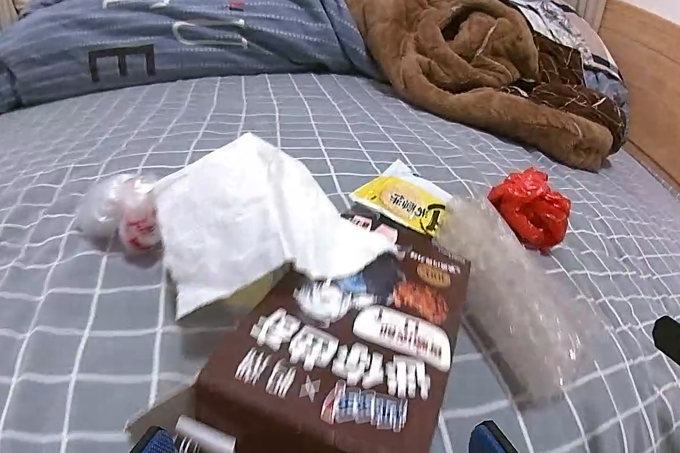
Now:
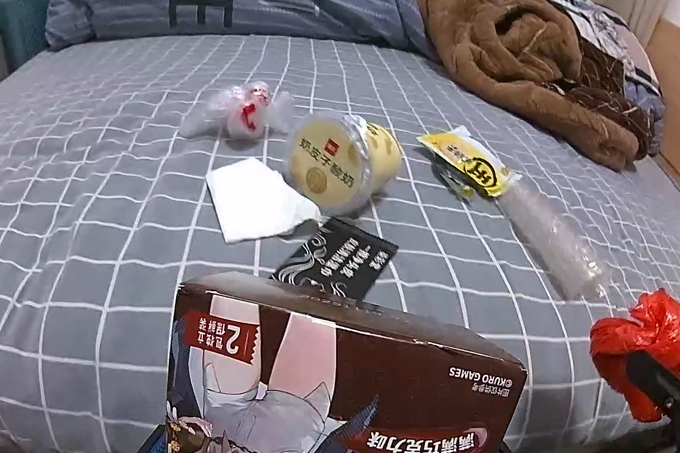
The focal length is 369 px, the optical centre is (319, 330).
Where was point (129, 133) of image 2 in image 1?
[25, 230]
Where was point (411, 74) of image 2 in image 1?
[355, 100]
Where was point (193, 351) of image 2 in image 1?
moved
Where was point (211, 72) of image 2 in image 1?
[125, 133]
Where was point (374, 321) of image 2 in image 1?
moved
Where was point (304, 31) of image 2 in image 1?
[234, 68]
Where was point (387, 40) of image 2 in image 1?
[325, 64]
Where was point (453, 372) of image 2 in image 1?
moved
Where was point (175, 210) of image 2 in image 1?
[57, 349]
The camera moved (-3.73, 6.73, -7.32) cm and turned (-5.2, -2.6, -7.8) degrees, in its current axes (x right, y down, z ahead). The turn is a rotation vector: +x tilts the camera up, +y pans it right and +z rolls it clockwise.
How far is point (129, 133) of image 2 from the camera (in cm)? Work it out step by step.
In image 1: (25, 230)
Lens distortion: too large to triangulate
Depth ≈ 33.0 cm
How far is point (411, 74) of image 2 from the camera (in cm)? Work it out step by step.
In image 1: (355, 100)
Lens distortion: too large to triangulate
Depth ≈ 60.7 cm
